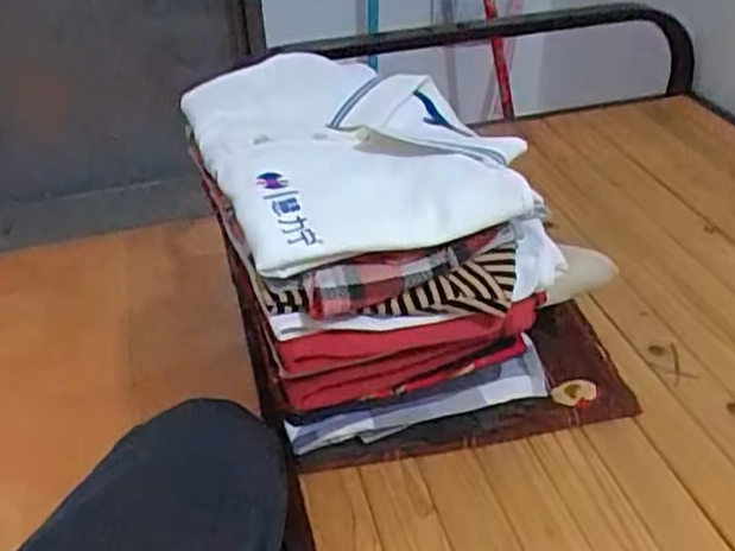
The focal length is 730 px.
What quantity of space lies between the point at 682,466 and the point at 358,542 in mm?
275

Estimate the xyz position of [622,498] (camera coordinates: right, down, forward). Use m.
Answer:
(0.203, 0.177, 0.579)

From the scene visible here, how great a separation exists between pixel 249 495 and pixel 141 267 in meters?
1.023

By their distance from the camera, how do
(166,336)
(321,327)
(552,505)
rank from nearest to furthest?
(321,327) → (552,505) → (166,336)

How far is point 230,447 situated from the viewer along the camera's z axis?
1.794 ft

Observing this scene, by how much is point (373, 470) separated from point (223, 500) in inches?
4.95

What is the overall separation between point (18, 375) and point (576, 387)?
3.239ft

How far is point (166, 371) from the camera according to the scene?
1.204 meters

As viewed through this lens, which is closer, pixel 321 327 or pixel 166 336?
pixel 321 327

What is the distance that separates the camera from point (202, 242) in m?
1.424

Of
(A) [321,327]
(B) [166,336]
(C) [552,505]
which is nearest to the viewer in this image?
(A) [321,327]

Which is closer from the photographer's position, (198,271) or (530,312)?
(530,312)

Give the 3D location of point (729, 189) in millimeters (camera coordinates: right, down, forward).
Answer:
(471, -112, 945)

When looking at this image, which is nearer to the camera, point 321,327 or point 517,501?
point 321,327

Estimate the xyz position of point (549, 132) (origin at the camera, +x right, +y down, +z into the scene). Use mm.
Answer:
(250, -197, 1001)

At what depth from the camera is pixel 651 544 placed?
0.547 metres

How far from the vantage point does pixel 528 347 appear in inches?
24.38

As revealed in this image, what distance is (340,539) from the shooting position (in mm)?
545

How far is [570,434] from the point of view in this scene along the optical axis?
628 millimetres

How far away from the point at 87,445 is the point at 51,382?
5.31 inches

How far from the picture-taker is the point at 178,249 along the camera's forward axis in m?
1.469

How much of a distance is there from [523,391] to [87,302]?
41.71 inches

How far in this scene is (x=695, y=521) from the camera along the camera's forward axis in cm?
55.5
